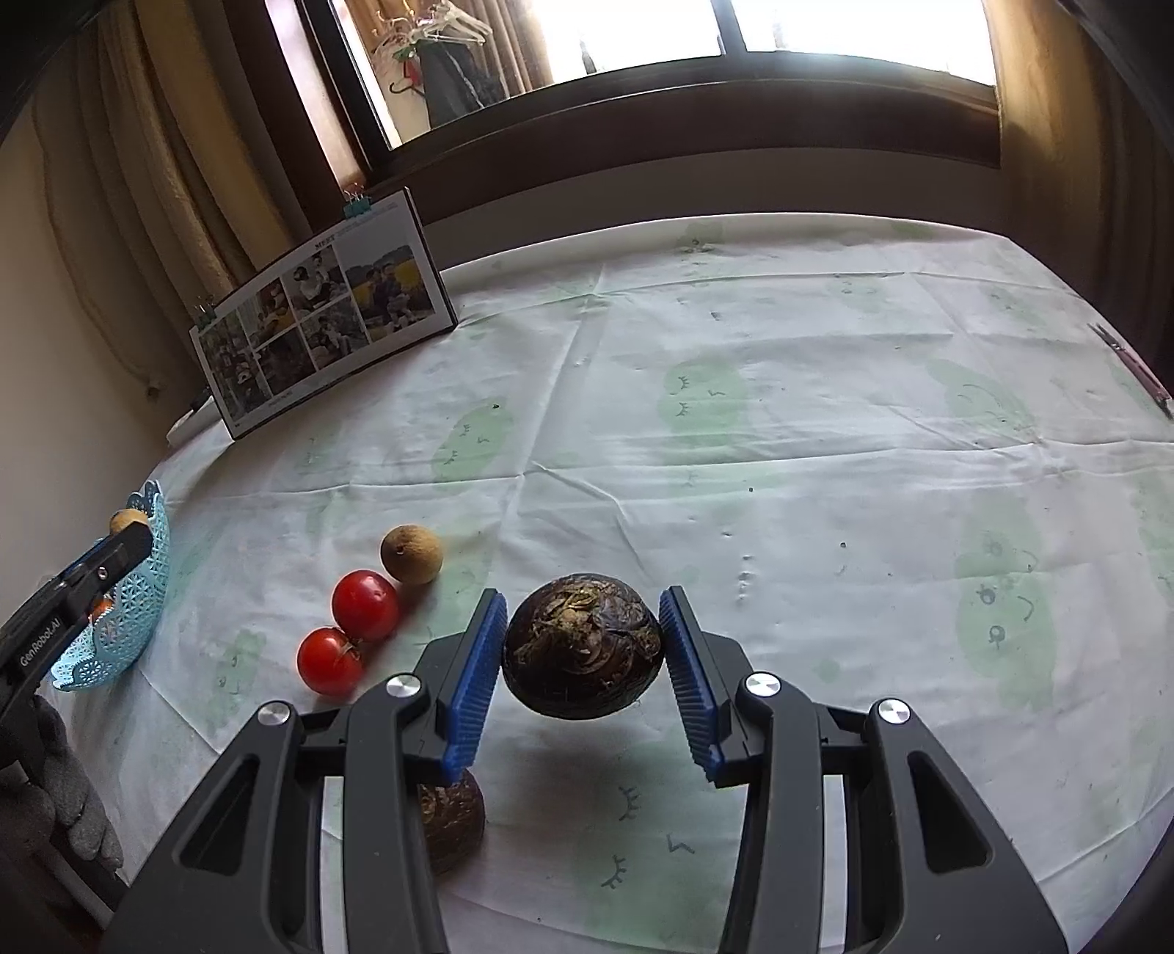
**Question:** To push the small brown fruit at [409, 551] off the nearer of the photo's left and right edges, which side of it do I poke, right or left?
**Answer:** Right.

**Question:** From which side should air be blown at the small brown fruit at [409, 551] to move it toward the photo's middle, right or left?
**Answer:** Left.

